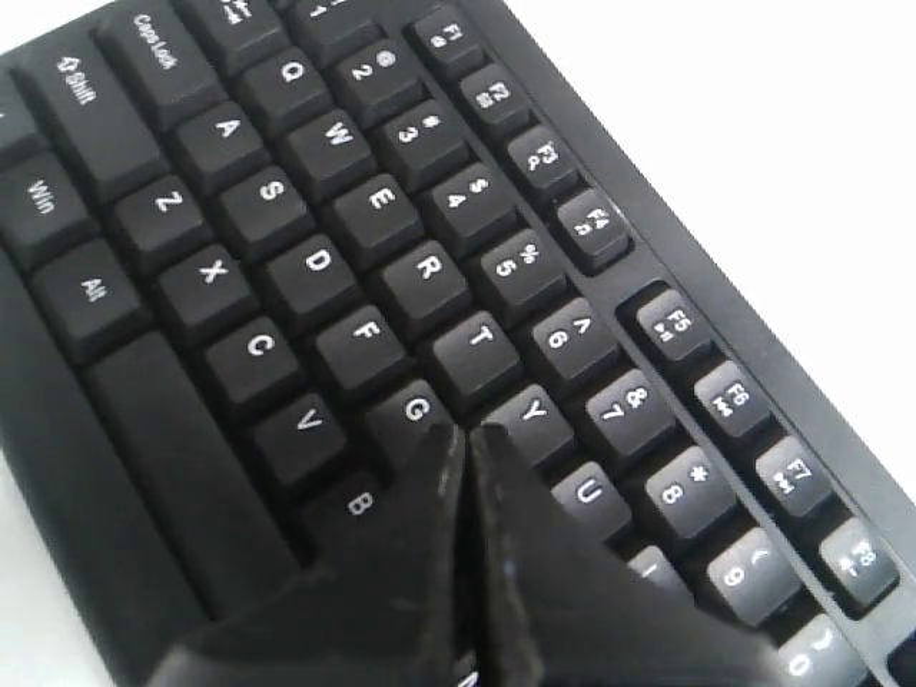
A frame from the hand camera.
[request] Would a 0.099 metres advance of the TCP along its approach vector fall short of the keyboard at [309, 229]?
[reply] no
[request] For the fingers to point straight at the keyboard, how much horizontal and vertical travel is needed? I need it in metres.
[reply] left by 0.033 metres, up by 0.038 metres
